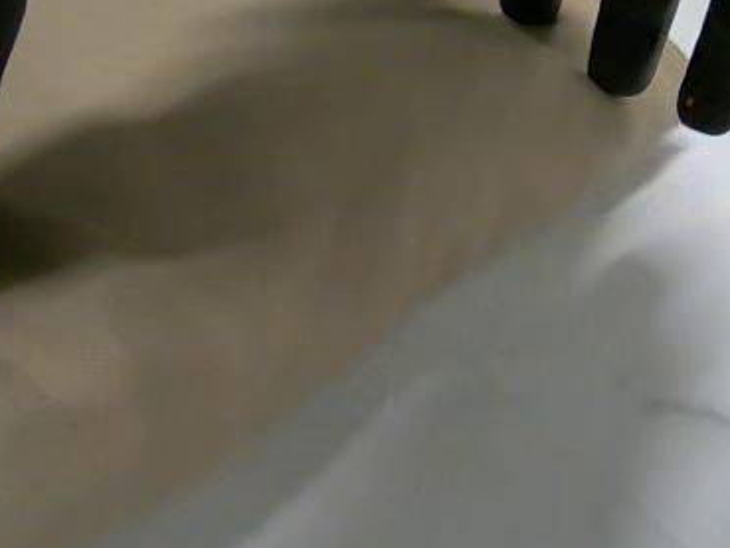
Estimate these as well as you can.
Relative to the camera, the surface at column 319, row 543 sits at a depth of 118 mm.
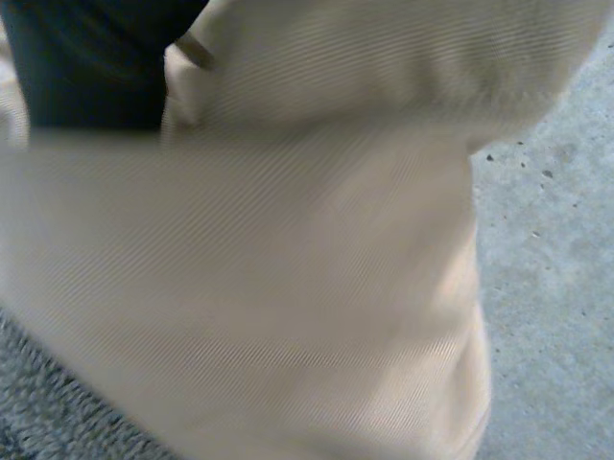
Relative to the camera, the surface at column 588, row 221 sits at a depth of 481 mm.
